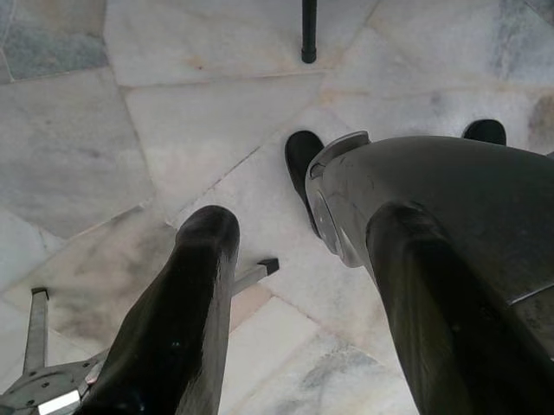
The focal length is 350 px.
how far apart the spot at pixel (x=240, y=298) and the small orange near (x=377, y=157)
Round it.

I'd need a view that shows the small orange, and this one doesn't.

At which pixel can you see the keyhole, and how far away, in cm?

I can't spot any keyhole.

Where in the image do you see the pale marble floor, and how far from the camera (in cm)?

(x=131, y=129), 56 centimetres

